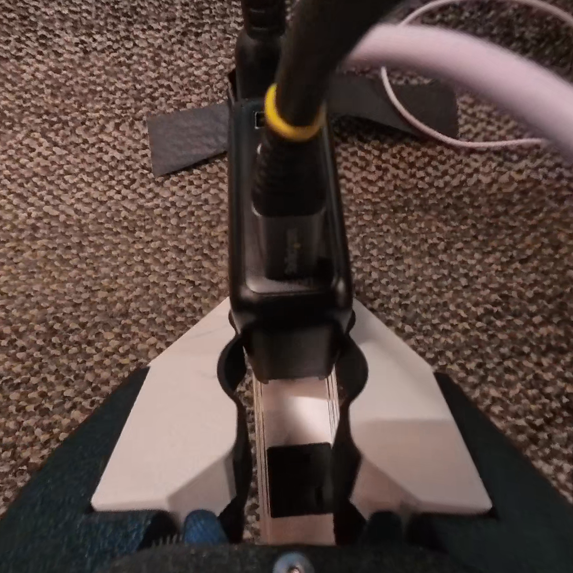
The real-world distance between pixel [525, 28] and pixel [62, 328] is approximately 0.37 m.
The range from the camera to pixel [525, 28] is 0.27 m.
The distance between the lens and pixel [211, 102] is 0.26 m.
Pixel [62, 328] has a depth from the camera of 0.21 m.
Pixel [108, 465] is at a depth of 0.07 m.
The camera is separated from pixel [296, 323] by 0.09 m.
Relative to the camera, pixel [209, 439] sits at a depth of 0.07 m.
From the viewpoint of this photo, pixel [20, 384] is 0.20 m away.
